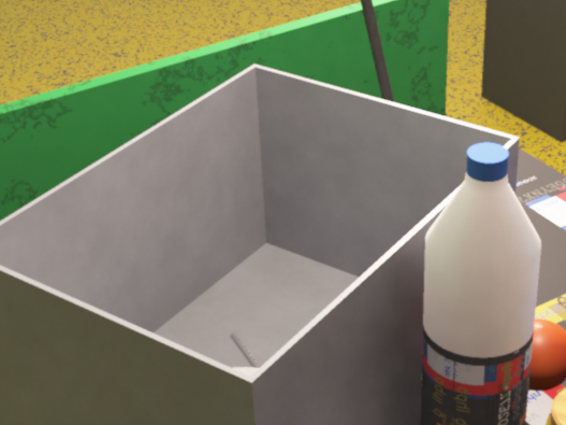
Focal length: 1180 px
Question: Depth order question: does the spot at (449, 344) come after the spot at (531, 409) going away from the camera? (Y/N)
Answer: N

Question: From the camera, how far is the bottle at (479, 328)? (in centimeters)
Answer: 89.5cm

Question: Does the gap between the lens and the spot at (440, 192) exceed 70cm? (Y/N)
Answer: Y

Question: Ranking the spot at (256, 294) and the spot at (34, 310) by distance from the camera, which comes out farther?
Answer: the spot at (256, 294)

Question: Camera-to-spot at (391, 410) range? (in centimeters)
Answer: 100.6cm

